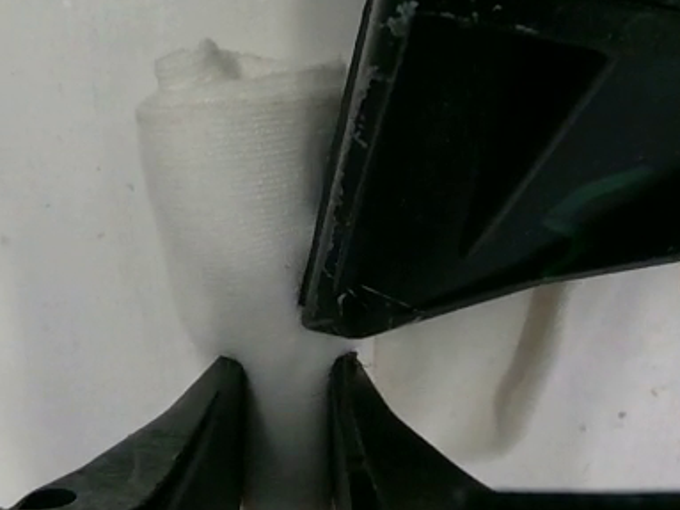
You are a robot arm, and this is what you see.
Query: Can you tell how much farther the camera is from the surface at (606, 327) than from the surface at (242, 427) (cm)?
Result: 3.3 centimetres.
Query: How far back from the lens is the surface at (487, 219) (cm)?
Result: 10.1 centimetres.
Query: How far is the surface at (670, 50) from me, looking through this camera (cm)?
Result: 7.1 centimetres.
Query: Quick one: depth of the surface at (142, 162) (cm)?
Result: 14.7 centimetres.
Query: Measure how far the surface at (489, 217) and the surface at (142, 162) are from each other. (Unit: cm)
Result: 7.9 centimetres.
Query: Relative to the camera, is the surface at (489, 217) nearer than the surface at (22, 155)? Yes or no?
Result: Yes.
